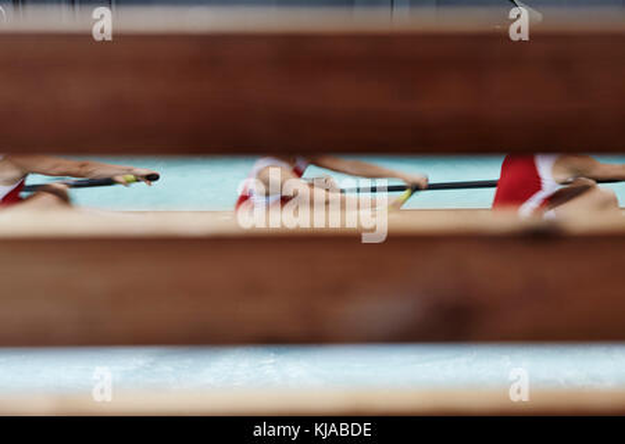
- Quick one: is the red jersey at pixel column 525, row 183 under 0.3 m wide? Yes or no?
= no
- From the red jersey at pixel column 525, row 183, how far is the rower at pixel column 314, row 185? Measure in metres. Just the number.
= 1.09
